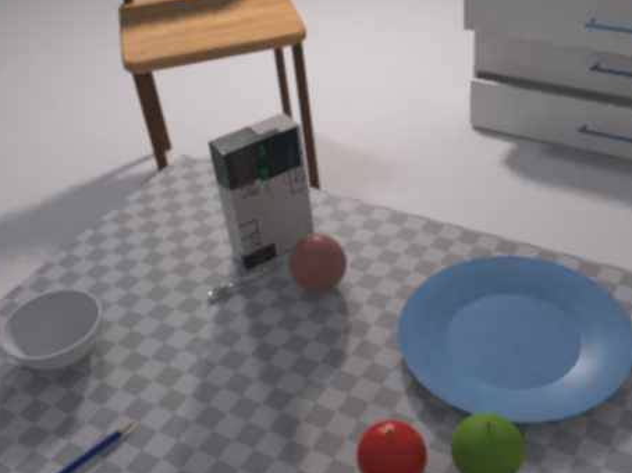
Question: How far into the scene is point (436, 465), counting from the camera? (Unit: cm)
Answer: The depth of point (436, 465) is 69.6 centimetres.

Question: Estimate the camera's range to the box at pixel (263, 188). (Unit: cm)
Answer: The box at pixel (263, 188) sits 89.2 centimetres from the camera.

Question: Judging from the image, how far is the plate at pixel (517, 338) from the box at pixel (263, 188)? (Unit: cm)
Answer: From the plate at pixel (517, 338) to the box at pixel (263, 188) it is 32.6 centimetres.

Question: Report the depth difference of point (415, 110) with respect to point (212, 444). (Unit: cm)
Answer: Behind point (212, 444), at a greater camera distance, sits point (415, 110), by 168.5 centimetres.

